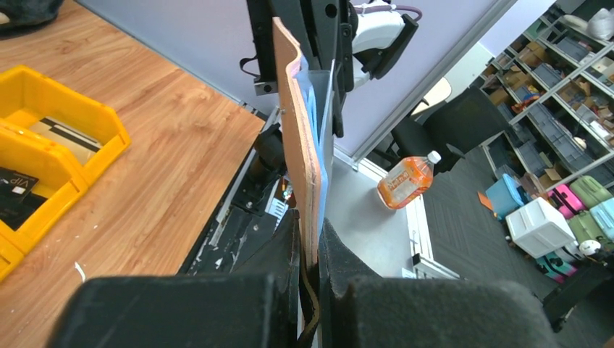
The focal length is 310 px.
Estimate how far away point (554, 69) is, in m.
4.413
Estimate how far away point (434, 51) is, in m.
0.758
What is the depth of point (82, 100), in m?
0.494
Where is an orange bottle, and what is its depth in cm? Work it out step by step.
Location: (408, 180)
Opposite edges: (382, 199), (439, 155)
Apparent size = sqrt((439 - 382)^2 + (199 - 155)^2) = 72 px
True size ≈ 20.0 cm
Depth = focal length * true size / apparent size = 310 * 20.0 / 72 = 86.1 cm
